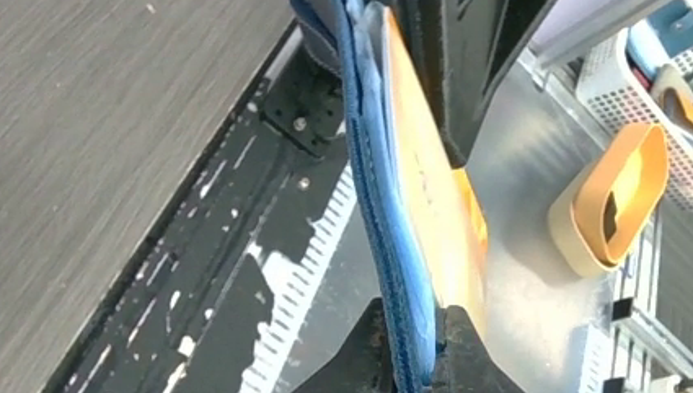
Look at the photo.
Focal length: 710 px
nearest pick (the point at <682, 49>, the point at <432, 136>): point at <432, 136>
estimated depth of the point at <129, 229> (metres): 0.510
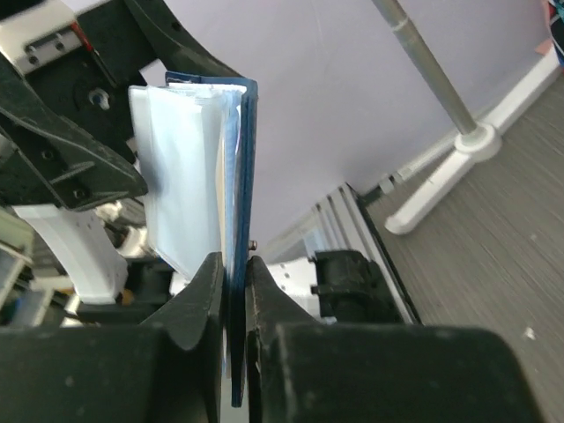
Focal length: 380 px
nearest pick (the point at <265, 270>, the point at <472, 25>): point at <265, 270>
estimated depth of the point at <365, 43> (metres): 0.631
